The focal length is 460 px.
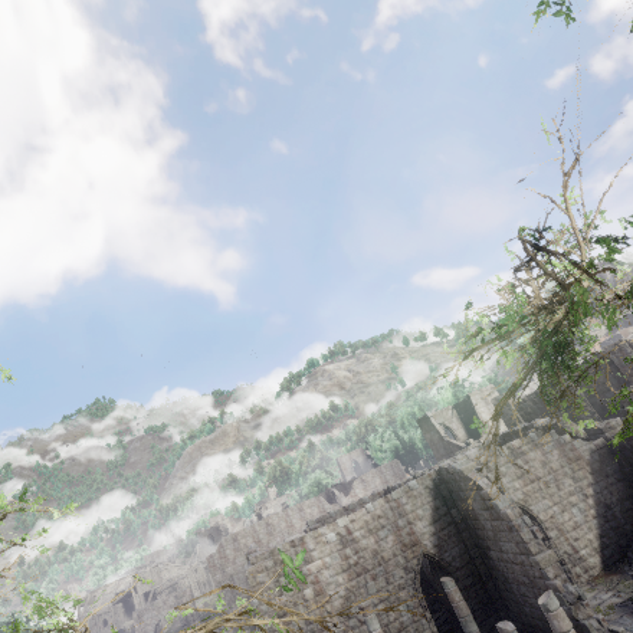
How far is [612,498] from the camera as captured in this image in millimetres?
25081

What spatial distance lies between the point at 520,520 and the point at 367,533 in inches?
275

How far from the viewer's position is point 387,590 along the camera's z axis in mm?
21869

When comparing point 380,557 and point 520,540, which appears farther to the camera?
point 380,557

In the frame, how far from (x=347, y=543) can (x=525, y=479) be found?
971 centimetres

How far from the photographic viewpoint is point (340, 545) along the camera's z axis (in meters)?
22.3

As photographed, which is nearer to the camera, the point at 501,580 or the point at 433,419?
the point at 501,580

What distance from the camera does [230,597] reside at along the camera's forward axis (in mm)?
61402

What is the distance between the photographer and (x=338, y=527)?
22631mm

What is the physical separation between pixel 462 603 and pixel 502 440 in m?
17.7

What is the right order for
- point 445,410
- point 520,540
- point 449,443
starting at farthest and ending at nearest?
point 445,410, point 449,443, point 520,540

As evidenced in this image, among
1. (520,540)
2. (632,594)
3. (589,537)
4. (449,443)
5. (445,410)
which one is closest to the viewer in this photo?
(520,540)

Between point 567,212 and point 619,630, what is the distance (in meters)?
18.9

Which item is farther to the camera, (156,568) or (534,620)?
(156,568)

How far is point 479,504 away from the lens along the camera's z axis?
21071 millimetres

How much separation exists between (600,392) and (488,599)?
715 inches

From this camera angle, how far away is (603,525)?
80.3 feet

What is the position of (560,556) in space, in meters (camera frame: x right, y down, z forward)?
(11.41, 11.26, 23.59)

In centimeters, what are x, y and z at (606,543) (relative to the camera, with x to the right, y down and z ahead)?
(1386, 1086, 2418)

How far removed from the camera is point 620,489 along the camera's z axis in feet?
83.1

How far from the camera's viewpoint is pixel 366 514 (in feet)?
75.6

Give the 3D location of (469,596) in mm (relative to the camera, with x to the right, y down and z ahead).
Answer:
(6752, 12511, 22224)

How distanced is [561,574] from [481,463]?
273 inches
